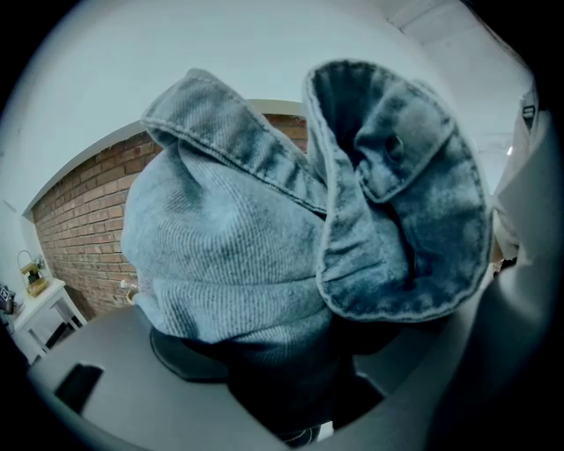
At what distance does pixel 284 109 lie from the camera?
1.212 ft

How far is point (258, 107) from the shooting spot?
0.349 metres

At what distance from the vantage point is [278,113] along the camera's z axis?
0.393 metres
